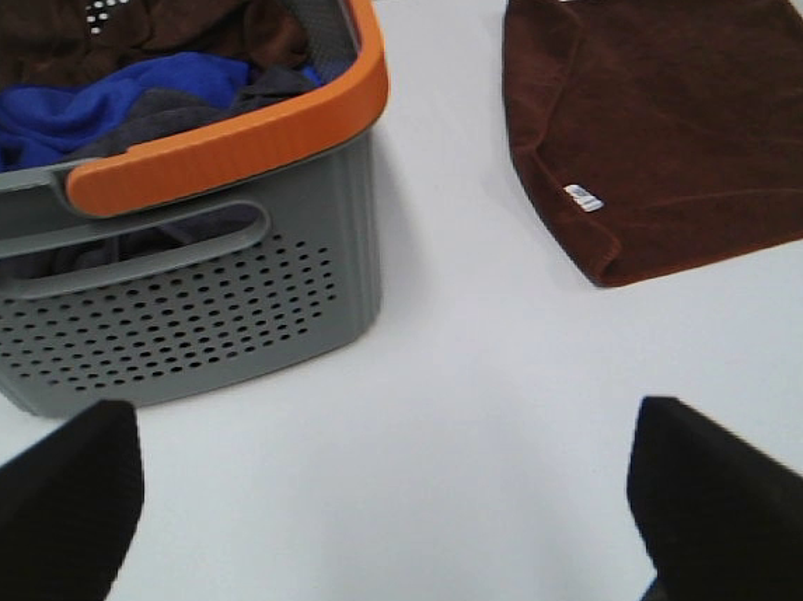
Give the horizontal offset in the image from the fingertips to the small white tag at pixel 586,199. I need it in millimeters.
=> right 151mm
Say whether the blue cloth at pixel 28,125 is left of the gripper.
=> yep
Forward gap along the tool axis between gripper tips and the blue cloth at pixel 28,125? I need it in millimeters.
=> about 351mm
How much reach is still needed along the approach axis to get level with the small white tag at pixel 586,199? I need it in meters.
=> about 0.384m
